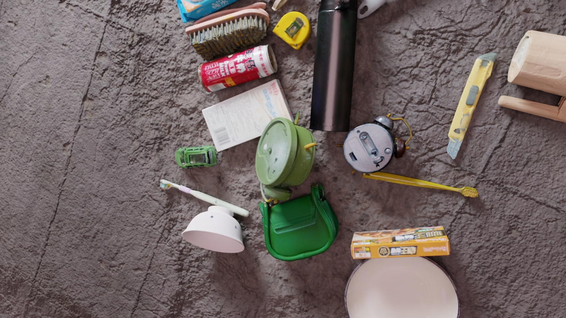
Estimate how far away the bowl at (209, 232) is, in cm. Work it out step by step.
Edge pixels: (182, 233), (242, 233)
Physical span parallel to the image plane: about 11.3 cm
Apparent span = 242 - 182 = 60 px
Focal length: about 410 px
Distance from the camera = focal length * physical span / apparent span = 410 * 11.3 / 60 = 77.2 cm
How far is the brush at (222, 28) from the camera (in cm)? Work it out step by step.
Edge pixels: (190, 43), (269, 17)
Physical span parallel to the image plane: about 14.6 cm
Apparent span = sqrt((269 - 190)^2 + (43 - 17)^2) = 83 px
Distance from the camera = focal length * physical span / apparent span = 410 * 14.6 / 83 = 72.1 cm
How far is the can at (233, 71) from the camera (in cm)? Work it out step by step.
Edge pixels: (200, 80), (275, 57)
Physical span parallel to the image plane: about 14.0 cm
Apparent span = sqrt((275 - 200)^2 + (80 - 57)^2) = 78 px
Distance from the camera = focal length * physical span / apparent span = 410 * 14.0 / 78 = 73.6 cm
